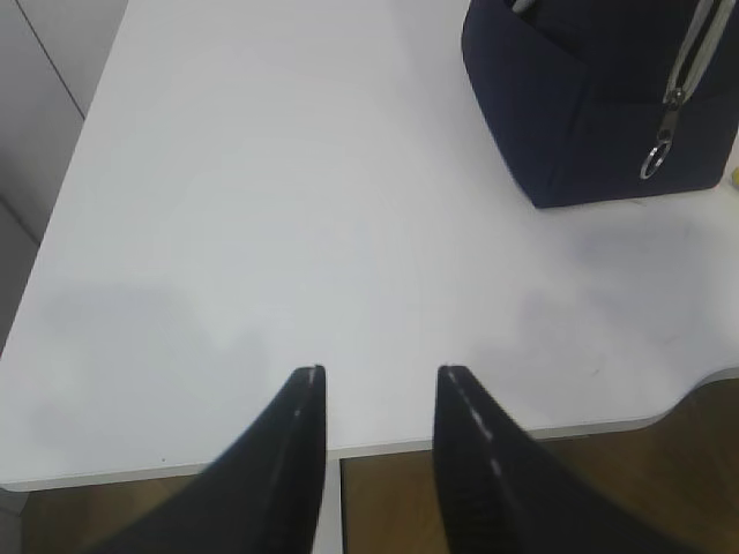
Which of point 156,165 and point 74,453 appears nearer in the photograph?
point 74,453

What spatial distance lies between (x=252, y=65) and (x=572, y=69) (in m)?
0.34

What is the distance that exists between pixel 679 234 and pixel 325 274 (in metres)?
0.25

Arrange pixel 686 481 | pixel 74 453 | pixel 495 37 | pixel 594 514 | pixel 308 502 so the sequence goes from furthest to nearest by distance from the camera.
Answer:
pixel 686 481
pixel 495 37
pixel 74 453
pixel 308 502
pixel 594 514

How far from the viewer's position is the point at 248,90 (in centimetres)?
54.5

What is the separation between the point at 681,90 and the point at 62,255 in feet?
1.44

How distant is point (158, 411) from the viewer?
35.2 centimetres

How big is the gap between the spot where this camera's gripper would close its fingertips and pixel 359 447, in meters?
0.22

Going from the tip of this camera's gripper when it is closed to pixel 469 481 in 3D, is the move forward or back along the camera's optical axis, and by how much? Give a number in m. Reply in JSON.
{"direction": "back", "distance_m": 0.033}

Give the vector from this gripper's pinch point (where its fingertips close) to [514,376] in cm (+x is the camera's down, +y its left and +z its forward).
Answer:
(3.8, -8.7, 23.1)

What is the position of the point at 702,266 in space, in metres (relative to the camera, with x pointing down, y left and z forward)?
(0.005, -0.225, 0.388)

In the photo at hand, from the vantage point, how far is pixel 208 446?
0.34m

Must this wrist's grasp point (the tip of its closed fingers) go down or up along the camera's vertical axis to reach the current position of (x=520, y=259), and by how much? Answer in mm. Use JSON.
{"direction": "up", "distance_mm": 35}

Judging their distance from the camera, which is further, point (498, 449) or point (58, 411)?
point (58, 411)

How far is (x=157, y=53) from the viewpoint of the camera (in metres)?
0.60

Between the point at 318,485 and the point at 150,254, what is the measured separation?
359 millimetres

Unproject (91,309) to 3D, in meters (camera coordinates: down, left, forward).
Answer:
(0.036, 0.195, 0.402)

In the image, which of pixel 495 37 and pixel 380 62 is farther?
pixel 380 62

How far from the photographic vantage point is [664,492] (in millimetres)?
1028

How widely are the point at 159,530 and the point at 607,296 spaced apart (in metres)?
0.36

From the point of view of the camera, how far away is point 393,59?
0.56 metres

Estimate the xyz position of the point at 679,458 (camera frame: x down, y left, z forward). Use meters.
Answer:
(0.373, -0.577, 1.066)

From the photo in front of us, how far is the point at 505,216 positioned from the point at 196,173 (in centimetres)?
25.6

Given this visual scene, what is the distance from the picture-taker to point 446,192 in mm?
447

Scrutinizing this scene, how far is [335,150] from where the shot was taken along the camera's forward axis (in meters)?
0.49

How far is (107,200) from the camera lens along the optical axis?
0.47 meters

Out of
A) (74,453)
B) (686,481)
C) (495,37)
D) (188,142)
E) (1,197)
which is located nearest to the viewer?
(74,453)
